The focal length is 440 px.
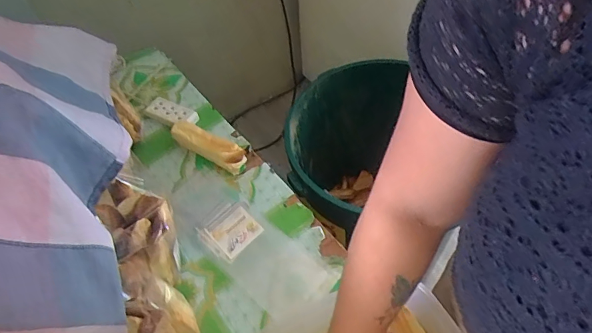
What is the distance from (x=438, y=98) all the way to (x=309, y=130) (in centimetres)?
84.9

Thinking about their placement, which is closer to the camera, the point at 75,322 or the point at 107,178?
the point at 75,322

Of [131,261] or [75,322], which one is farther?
[131,261]

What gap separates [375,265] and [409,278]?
1.38 inches

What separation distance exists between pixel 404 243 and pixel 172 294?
0.324 metres

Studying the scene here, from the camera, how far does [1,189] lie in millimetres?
378

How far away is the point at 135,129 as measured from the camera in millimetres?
821

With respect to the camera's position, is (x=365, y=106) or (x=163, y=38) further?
(x=163, y=38)

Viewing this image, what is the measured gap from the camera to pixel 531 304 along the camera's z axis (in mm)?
191

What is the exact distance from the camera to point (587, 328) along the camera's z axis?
16.9 centimetres

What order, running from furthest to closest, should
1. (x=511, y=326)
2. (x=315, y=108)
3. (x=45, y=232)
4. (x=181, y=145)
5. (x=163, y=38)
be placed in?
1. (x=163, y=38)
2. (x=315, y=108)
3. (x=181, y=145)
4. (x=45, y=232)
5. (x=511, y=326)

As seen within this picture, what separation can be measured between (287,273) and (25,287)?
37.5 centimetres

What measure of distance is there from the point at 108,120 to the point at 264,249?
0.296m

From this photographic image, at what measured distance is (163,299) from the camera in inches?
21.38

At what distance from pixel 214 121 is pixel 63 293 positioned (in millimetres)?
511

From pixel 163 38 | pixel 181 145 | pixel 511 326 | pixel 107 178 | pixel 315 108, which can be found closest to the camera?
pixel 511 326

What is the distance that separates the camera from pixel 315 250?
0.683 metres

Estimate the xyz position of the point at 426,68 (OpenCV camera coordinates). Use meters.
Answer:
(0.075, -0.056, 0.256)

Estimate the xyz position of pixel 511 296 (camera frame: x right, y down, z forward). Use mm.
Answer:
(97, 59, 201)

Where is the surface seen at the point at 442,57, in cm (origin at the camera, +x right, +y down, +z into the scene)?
(8.0, -6.0, 24.4)

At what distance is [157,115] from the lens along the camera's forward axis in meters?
0.838

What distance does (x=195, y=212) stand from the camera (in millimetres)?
731

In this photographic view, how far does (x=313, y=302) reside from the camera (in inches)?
25.05
